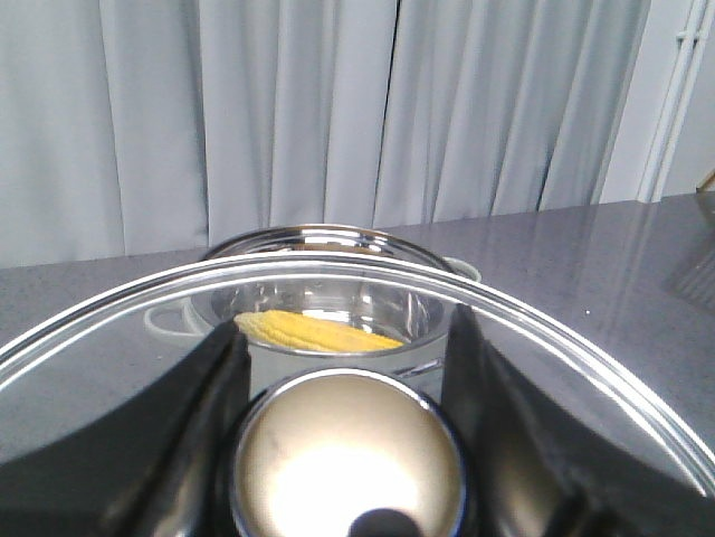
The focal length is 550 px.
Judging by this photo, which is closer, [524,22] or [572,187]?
[524,22]

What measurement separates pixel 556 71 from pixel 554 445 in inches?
40.55

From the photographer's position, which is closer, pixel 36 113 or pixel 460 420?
pixel 460 420

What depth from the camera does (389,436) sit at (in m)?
0.096

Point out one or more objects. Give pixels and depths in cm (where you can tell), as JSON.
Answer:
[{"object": "round knob", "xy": [348, 459], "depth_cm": 9.3}, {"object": "lid", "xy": [369, 303]}, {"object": "cob", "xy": [318, 331], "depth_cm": 49.5}]

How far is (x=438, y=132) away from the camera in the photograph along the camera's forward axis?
93.9 centimetres

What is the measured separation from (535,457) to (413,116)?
857 millimetres

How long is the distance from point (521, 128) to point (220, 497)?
3.290ft

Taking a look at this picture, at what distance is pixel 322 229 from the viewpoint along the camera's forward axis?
57.9cm

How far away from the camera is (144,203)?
761mm

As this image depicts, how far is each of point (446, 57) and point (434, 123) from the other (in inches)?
4.17

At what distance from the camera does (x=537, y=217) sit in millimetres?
1079

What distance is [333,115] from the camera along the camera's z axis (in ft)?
2.760

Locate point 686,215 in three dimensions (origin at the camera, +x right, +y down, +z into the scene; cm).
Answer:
(69.2, -6.0, 116.6)

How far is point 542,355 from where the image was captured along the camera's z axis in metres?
0.175

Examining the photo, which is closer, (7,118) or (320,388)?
(320,388)

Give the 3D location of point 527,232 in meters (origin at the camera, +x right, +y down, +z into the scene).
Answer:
(0.309, -0.021, 1.002)

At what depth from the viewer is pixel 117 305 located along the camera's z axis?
16.7cm
